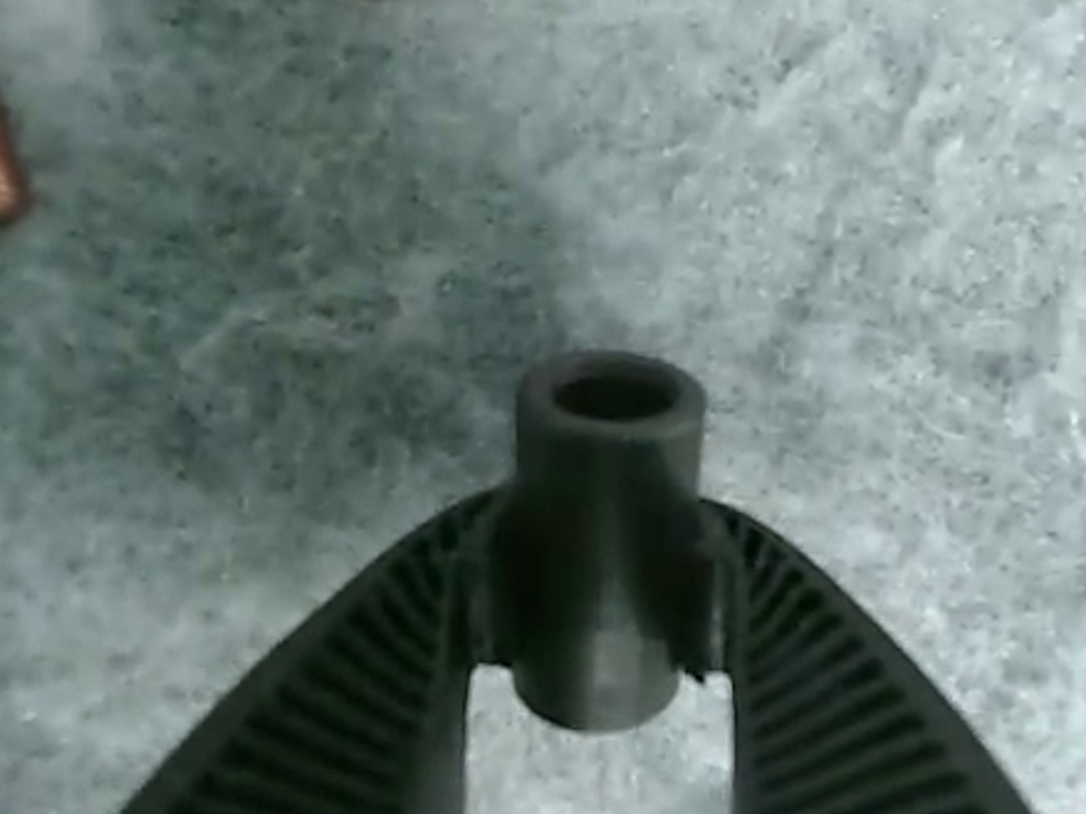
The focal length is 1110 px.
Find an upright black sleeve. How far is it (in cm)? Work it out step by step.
Pixel: (607, 525)
Edges: (602, 352), (602, 731)
Size in the image = 731 - 352 = 379 px
Real size ≈ 3.8 cm
Distance from the camera = focal length · real size / size in the image = 1110 · 3.8 / 379 = 11.1 cm
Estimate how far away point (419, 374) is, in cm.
14.9
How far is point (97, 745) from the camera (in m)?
0.136
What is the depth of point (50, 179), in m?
0.146
